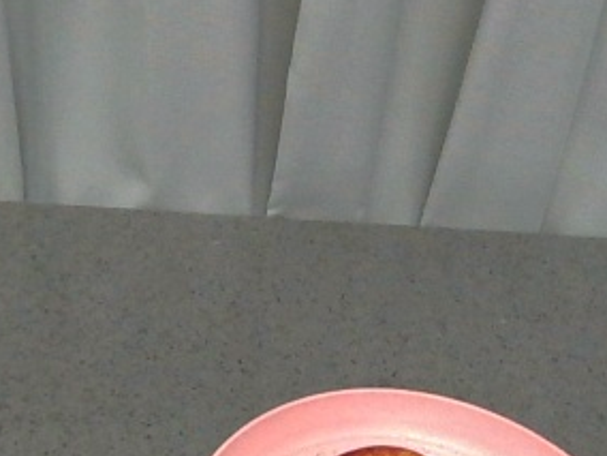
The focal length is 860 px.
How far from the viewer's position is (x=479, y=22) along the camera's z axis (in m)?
0.628

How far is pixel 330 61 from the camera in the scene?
2.104 ft

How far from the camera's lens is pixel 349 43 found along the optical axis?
637 millimetres

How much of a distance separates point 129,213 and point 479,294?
28.4 cm

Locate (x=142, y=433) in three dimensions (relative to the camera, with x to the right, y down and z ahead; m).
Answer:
(-0.092, 0.117, 0.477)

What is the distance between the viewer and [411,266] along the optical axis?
667mm

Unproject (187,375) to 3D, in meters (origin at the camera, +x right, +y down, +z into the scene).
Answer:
(-0.073, 0.092, 0.527)

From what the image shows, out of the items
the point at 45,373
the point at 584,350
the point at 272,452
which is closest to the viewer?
the point at 272,452

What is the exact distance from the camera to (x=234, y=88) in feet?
2.152

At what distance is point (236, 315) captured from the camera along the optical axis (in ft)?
1.924

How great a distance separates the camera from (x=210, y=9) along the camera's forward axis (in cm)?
62.2

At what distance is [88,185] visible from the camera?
69.9 centimetres

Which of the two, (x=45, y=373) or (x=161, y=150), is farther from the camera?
(x=161, y=150)

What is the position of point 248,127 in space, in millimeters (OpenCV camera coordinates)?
(-44, -78, 675)

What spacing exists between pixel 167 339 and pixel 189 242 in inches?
4.78

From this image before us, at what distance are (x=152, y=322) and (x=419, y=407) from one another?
7.58 inches

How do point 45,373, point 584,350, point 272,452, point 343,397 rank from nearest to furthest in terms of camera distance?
point 272,452
point 343,397
point 45,373
point 584,350

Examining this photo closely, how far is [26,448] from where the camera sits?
45.7 centimetres

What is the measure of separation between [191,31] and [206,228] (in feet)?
0.510

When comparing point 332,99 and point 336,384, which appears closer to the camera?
point 336,384

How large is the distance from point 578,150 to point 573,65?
81 millimetres

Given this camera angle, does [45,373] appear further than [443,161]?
No

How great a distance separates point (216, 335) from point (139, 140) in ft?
0.641
